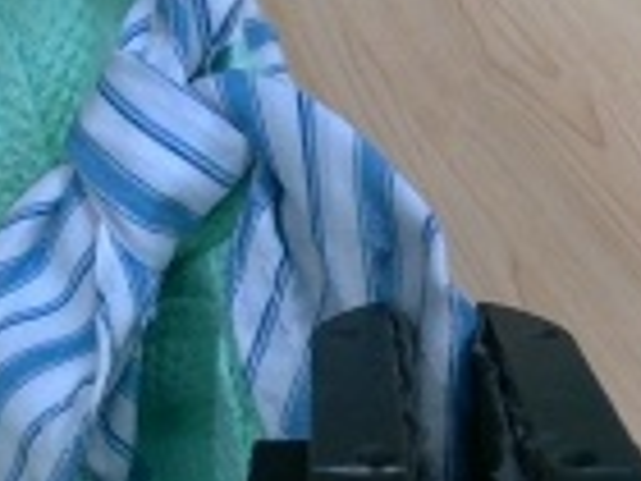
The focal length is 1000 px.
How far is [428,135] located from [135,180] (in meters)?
0.19

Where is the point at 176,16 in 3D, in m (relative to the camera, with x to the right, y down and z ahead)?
(-0.014, -0.022, 0.102)

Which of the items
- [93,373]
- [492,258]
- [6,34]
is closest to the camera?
[93,373]

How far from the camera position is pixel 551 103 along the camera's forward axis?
0.29 meters

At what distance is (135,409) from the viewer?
0.351ft

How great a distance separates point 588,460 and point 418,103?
0.22m

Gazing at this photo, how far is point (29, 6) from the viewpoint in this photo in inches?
4.61

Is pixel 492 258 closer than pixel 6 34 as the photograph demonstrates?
No

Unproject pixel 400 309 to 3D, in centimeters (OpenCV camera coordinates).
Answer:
(0.7, 0.6, 9.1)

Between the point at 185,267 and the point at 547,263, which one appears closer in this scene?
the point at 185,267

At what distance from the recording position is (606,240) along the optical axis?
10.86 inches

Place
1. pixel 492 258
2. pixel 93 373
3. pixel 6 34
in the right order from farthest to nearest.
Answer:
pixel 492 258 → pixel 6 34 → pixel 93 373

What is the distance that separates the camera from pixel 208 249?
3.94 inches

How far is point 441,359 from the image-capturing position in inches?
3.51

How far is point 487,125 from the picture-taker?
0.28 metres

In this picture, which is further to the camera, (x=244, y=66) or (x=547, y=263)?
(x=547, y=263)

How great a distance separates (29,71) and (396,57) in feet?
0.59

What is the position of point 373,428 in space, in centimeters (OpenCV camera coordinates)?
(0.4, 1.5, 7.7)

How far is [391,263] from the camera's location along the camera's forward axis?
9.1 centimetres

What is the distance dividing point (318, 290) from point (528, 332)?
2.0cm

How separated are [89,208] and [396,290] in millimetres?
31

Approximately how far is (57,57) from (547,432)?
0.240 ft

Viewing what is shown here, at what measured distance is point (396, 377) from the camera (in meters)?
0.08
